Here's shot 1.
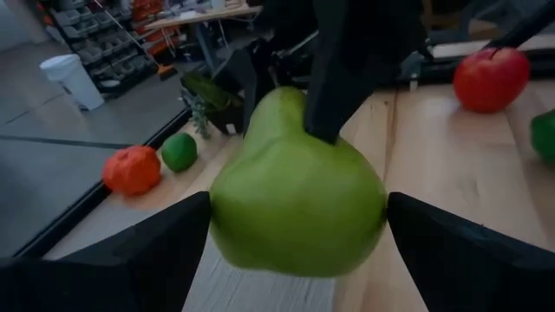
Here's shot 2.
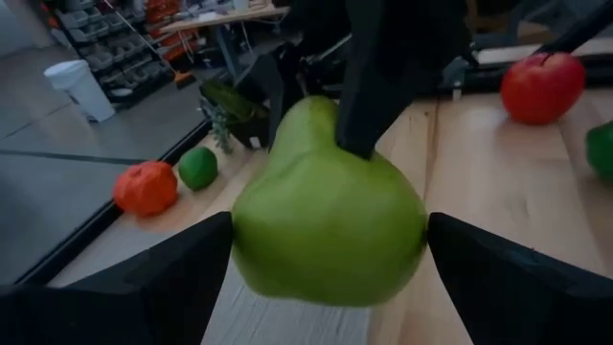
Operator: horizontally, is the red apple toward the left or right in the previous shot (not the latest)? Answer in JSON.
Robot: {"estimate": "right"}
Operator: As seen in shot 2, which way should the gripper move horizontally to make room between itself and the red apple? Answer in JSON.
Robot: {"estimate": "left"}
